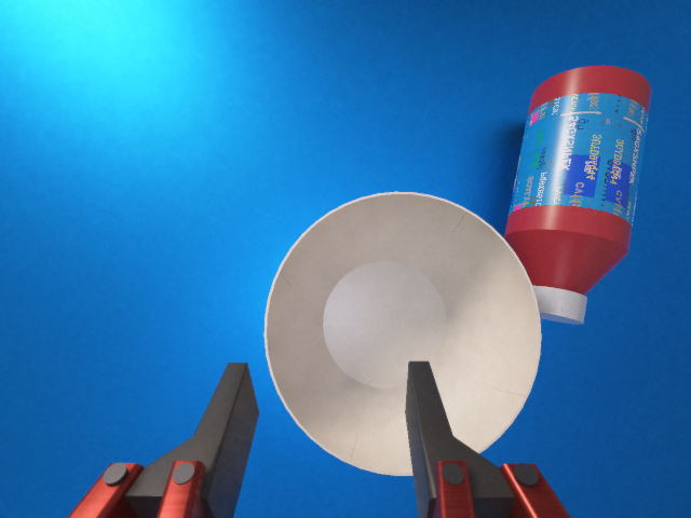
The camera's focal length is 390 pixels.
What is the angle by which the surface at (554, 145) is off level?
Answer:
~52°
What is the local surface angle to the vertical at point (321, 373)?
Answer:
~35°
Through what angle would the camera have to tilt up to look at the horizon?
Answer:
~82°
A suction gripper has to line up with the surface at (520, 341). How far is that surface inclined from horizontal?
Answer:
~78°
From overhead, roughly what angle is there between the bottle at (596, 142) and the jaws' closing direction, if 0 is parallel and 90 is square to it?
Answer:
~75°
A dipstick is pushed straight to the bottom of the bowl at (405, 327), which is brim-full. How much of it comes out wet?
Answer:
~5.3 centimeters
